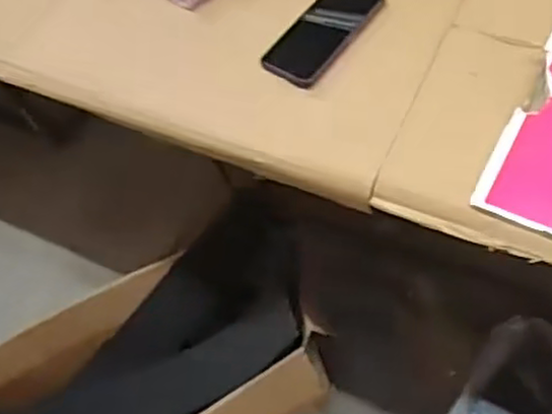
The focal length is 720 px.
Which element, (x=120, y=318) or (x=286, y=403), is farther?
(x=120, y=318)

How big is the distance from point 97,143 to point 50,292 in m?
0.35

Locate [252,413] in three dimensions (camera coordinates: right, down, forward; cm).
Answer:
(-2.6, 30.9, 114.9)

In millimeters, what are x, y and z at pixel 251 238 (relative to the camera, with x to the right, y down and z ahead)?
(-36, 56, 1355)

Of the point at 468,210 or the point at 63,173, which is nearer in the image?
the point at 468,210

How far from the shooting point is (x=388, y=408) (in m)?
1.35

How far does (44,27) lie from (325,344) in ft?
2.30

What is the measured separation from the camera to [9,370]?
1.27 metres

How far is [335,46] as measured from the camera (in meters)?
0.88

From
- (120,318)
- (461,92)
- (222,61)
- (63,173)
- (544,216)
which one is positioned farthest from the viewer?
(63,173)

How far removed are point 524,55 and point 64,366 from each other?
91.6 centimetres

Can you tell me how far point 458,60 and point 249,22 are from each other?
28.3cm

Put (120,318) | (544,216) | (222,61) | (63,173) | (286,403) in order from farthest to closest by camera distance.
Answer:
(63,173) → (120,318) → (286,403) → (222,61) → (544,216)

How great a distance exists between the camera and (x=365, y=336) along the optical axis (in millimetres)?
1363

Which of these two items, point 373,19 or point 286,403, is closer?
point 373,19

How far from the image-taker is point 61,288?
5.806 ft

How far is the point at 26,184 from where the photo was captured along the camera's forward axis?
1.95 meters

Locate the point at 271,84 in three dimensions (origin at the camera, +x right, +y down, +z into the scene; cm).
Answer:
(-0.2, -15.1, 90.3)

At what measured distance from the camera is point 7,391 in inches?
50.15

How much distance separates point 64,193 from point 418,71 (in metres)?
1.23

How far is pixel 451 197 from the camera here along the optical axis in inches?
29.30

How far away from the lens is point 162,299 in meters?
1.36

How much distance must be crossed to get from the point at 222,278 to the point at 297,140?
1.824 feet
